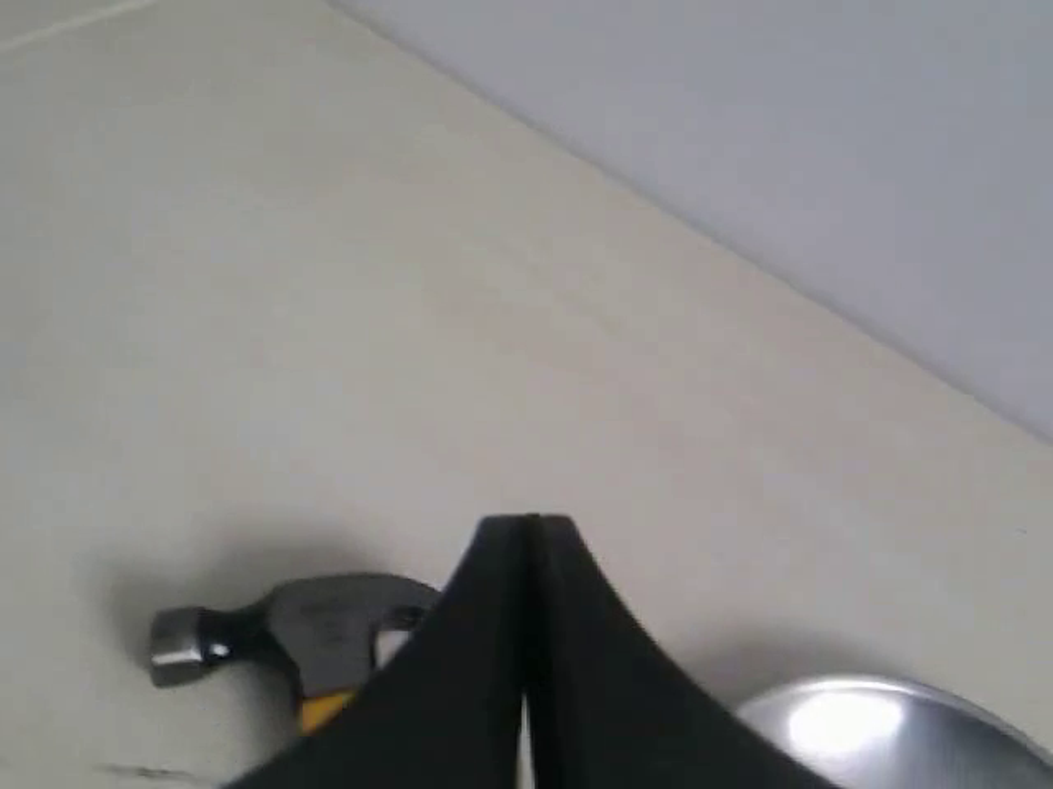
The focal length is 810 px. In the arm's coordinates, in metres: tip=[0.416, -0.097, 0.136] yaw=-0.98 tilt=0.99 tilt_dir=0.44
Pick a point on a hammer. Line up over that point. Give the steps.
Hammer: at (316, 628)
Spot straight below the gripper: (409, 767)
Error right in the image ≈ -0.033 m
Error up in the image ≈ 0.034 m
Image right, in the arm's axes = (cos(yaw), sin(yaw)) = (cos(-0.98), sin(-0.98)) = (0.557, -0.830)
Image up, in the arm's axes = (-sin(yaw), cos(yaw)) = (0.830, 0.557)
Move = error right × image right + error up × image up = -0.033 × (0.557, -0.830) + 0.034 × (0.830, 0.557) = (0.010, 0.046) m
Target = tip + move = (0.416, -0.097) + (0.010, 0.046) = (0.426, -0.051) m
Length of the move = √(0.010² + 0.046²) = 0.047 m
Lined up already (within 0.02 m)? 0.047 ≥ 0.02, so no
